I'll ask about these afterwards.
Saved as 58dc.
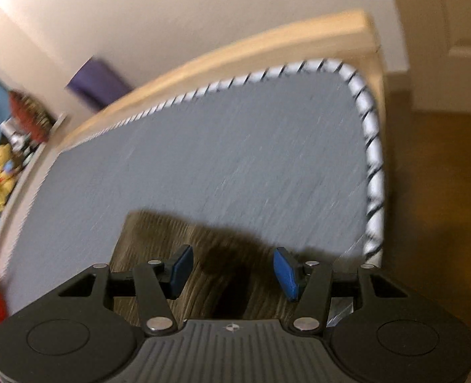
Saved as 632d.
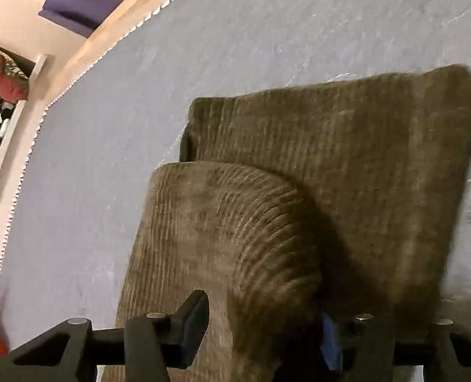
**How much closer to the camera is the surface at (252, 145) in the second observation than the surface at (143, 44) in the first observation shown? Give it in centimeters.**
62.0

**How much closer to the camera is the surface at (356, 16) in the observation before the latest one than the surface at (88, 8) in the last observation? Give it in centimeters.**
77.1

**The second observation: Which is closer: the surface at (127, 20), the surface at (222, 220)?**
surface at (222, 220)

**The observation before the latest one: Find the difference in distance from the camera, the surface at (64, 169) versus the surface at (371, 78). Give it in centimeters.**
60.1

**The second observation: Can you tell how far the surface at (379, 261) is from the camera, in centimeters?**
15.5

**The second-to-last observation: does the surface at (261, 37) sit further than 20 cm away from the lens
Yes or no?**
yes

